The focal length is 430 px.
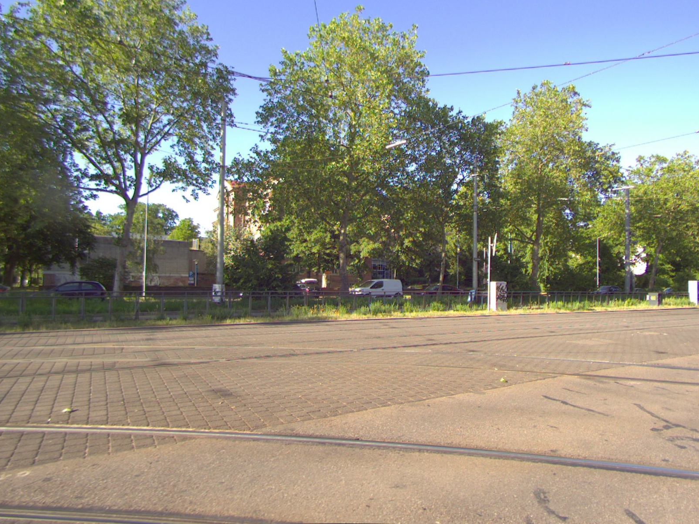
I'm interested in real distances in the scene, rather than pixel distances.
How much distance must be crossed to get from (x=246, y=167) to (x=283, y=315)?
16334 millimetres

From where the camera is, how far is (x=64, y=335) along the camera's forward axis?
30.8 ft

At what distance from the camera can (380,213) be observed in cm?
3343

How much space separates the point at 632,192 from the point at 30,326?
2277 inches

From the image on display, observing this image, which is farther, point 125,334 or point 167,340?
point 125,334

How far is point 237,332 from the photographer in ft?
34.3

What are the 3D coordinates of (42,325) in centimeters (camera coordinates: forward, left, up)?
(1070, 772, -152)

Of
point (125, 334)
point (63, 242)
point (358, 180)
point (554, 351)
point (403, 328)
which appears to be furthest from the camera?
point (63, 242)

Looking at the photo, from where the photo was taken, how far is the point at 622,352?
8.49m

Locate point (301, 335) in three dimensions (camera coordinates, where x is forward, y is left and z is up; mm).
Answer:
(9897, 1118, -1635)

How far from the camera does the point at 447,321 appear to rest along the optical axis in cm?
1366

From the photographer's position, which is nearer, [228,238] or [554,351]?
[554,351]

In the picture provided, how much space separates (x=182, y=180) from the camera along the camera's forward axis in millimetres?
29807

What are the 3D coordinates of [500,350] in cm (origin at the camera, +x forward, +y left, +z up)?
(862, -302, -170)

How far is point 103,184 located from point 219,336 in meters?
19.6

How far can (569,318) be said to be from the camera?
15618 mm

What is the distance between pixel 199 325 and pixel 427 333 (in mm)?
6035

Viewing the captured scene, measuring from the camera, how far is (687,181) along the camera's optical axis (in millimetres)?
45658

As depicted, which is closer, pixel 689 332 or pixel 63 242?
pixel 689 332

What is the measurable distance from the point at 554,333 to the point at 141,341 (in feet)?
33.0

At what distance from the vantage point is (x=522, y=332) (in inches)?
453

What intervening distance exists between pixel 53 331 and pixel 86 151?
1677cm

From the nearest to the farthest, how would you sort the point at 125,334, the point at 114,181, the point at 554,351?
the point at 554,351, the point at 125,334, the point at 114,181
